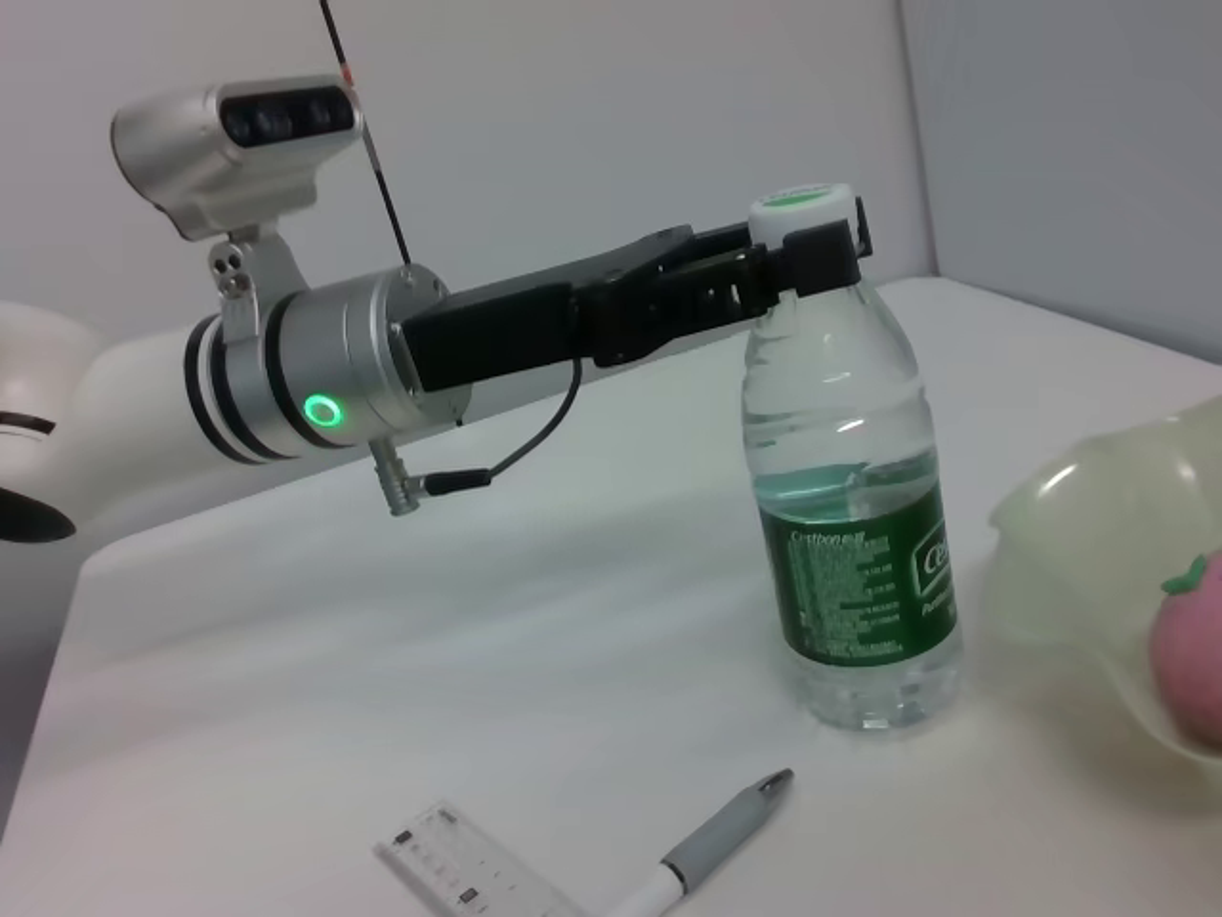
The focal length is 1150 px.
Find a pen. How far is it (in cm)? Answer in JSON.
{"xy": [684, 868], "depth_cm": 34.7}
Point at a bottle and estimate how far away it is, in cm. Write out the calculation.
Pixel: (837, 421)
Edges: (762, 520), (940, 496)
Apparent size = √((940 − 762)² + (520 − 496)²) = 180 px
Physical size ≈ 5.7 cm
Distance = focal length × physical size ÷ apparent size = 1150 × 5.7 ÷ 180 = 36.4 cm
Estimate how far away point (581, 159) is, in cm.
76.4
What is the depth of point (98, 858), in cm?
43.1
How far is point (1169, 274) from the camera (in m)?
0.620
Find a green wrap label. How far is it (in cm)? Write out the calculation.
Pixel: (863, 587)
Edges: (778, 595), (949, 569)
Apparent size = √((949 − 778)² + (595 − 569)²) = 173 px
Physical size ≈ 5.6 cm
Distance = focal length × physical size ÷ apparent size = 1150 × 5.6 ÷ 173 = 37.2 cm
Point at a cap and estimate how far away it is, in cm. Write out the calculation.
Pixel: (808, 205)
Edges: (748, 220), (855, 212)
Apparent size = √((855 − 748)² + (220 − 212)²) = 107 px
Physical size ≈ 3.1 cm
Distance = focal length × physical size ÷ apparent size = 1150 × 3.1 ÷ 107 = 33.3 cm
